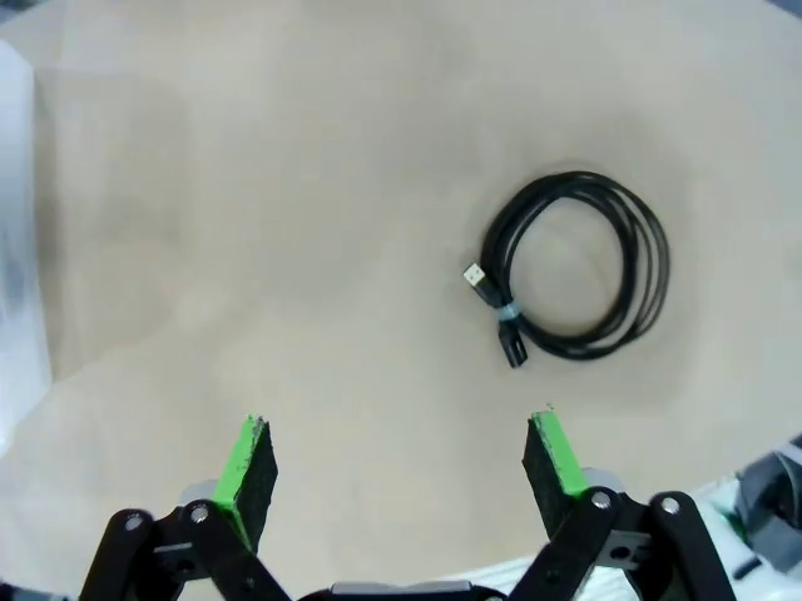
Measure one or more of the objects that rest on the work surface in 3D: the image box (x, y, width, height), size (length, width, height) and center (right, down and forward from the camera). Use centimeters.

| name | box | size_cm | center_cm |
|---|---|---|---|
| black USB cable | [464, 172, 206, 196] | [20.4, 15.5, 1.8] | [15.0, -2.7, 35.1] |

